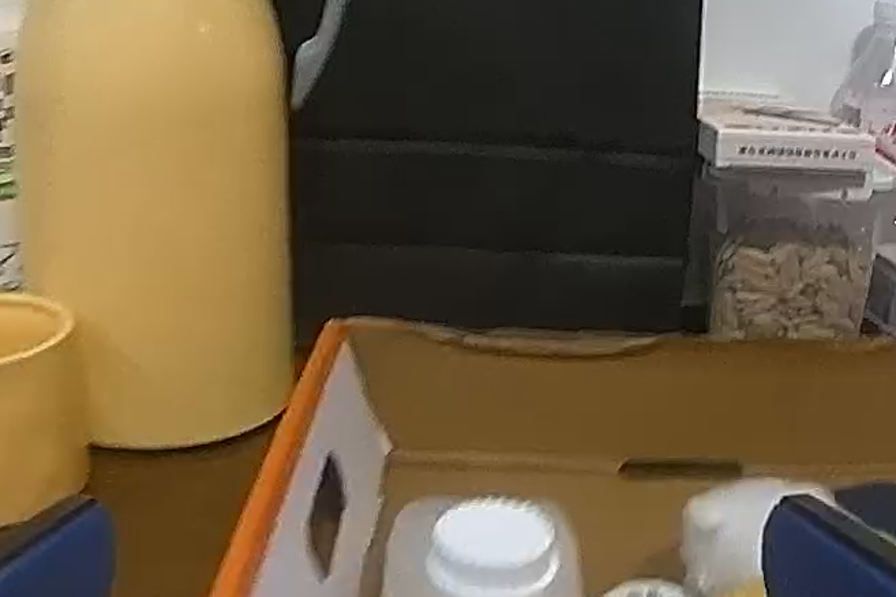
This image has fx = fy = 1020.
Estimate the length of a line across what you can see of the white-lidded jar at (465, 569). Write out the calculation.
Actual size ≈ 6.3 cm
Edges: (384, 567), (580, 572)
Size in the image = √((580 − 384)² + (572 − 567)²) = 196 px
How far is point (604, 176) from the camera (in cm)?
58.8
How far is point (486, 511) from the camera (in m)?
0.32
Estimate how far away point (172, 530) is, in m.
0.41
